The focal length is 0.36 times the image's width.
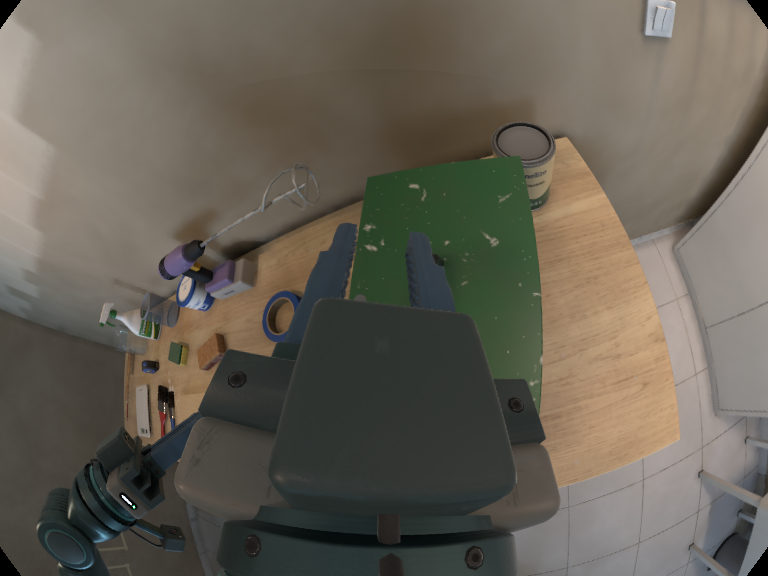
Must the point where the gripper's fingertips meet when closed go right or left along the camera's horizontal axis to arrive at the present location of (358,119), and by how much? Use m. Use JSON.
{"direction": "left", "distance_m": 0.043}

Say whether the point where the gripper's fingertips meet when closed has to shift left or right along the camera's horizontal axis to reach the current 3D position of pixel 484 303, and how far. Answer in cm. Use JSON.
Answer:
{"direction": "right", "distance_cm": 9.7}

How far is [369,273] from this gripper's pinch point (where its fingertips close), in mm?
153

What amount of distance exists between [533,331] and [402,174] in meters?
0.250

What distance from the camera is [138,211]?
47.5cm

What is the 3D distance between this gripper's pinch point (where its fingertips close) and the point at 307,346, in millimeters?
132

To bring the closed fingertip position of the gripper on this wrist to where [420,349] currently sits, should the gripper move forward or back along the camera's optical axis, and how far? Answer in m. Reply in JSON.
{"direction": "back", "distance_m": 0.123}

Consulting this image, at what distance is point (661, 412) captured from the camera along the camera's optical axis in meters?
0.246

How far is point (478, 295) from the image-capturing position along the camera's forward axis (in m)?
0.260

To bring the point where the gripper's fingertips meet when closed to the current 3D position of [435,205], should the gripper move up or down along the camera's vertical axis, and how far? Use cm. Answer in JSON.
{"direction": "up", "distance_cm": 6.7}

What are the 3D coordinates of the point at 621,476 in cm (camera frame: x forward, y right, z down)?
(72.9, 108.4, 86.0)

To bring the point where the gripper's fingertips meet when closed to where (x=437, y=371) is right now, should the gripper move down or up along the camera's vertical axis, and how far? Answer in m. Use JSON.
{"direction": "down", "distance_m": 0.041}

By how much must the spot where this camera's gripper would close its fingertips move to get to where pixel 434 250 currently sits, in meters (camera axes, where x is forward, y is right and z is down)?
(0.128, 0.055, -0.011)

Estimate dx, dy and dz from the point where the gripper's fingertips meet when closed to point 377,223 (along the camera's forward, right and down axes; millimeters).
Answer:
(170, -7, -50)

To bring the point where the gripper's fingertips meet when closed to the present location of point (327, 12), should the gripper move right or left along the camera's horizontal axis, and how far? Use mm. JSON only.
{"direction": "left", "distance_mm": 73}

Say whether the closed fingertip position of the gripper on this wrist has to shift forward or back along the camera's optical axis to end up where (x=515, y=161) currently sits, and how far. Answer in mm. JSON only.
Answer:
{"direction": "forward", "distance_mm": 120}

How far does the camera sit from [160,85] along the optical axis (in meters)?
0.251

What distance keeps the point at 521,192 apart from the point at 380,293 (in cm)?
19.6

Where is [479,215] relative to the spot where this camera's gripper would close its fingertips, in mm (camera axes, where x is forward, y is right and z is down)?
(119, 105, -50)

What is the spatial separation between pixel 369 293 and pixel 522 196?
20.4cm
